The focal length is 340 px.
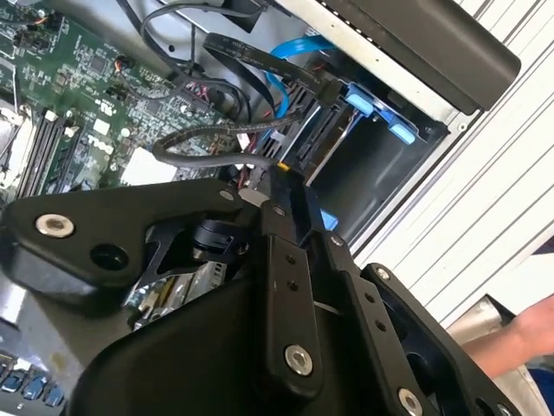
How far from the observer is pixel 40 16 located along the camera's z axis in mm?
296

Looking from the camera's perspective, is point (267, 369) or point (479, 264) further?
point (479, 264)

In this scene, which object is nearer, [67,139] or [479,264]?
[67,139]

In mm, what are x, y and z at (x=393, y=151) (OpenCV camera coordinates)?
(85, -40, 247)

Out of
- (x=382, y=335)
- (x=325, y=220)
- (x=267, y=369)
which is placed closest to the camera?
(x=267, y=369)

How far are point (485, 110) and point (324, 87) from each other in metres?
0.089

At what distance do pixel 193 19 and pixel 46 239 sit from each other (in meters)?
0.209

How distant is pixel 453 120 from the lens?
186 mm

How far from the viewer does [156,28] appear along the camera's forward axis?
1.021 feet

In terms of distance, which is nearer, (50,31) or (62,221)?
(62,221)

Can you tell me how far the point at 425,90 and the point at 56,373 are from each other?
18.9 cm

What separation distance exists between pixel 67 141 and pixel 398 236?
374 millimetres

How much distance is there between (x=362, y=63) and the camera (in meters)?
0.173

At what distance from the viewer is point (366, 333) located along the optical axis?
82 millimetres

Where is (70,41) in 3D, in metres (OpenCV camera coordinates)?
(-0.186, -0.150, 0.307)

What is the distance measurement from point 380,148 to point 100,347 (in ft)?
0.794

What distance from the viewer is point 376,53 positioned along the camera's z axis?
0.171m

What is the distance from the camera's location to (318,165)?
218 millimetres

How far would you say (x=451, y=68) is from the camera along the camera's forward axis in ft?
0.567

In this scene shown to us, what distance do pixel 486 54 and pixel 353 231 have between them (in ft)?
0.411

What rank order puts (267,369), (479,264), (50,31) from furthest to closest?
(479,264) > (50,31) > (267,369)

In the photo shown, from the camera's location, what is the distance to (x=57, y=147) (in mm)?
319

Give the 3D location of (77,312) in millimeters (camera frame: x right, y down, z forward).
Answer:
(-39, 21, 67)
